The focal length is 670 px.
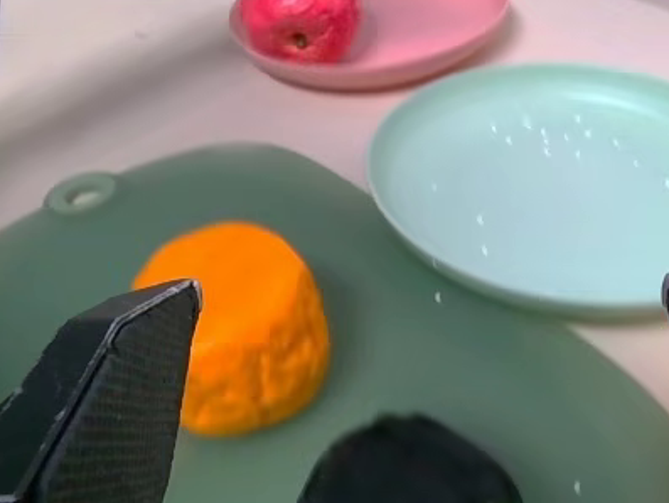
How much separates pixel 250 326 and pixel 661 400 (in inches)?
5.66

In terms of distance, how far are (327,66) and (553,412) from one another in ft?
0.908

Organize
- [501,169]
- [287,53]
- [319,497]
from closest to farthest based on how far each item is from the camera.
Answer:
[319,497], [501,169], [287,53]

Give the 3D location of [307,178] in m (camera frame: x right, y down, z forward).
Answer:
(-0.013, -0.037, 0.343)

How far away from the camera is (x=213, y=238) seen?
22.8 cm

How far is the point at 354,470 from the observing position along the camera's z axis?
16.4 cm

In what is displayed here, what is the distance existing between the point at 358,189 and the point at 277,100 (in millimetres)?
110

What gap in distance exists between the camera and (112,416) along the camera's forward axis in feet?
0.230

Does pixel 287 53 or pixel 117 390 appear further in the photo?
pixel 287 53

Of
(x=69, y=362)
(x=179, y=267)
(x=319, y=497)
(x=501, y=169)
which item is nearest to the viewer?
(x=69, y=362)

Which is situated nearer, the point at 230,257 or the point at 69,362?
the point at 69,362

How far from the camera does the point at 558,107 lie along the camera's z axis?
0.366 meters

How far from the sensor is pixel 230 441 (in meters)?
0.230

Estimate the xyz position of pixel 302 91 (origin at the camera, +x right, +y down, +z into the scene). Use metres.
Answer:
(-0.019, -0.098, 0.415)

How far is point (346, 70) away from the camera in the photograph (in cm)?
39.9

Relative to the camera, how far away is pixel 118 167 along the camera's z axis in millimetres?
370

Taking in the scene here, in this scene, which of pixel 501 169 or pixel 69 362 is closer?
pixel 69 362

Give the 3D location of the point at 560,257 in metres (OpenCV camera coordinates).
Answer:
(0.095, 0.002, 0.276)

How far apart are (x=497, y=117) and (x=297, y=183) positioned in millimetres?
118

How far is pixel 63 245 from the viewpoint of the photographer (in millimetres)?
319

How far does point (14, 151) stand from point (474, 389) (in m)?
0.300

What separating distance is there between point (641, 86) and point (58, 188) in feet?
1.043

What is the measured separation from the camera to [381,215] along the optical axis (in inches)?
12.41
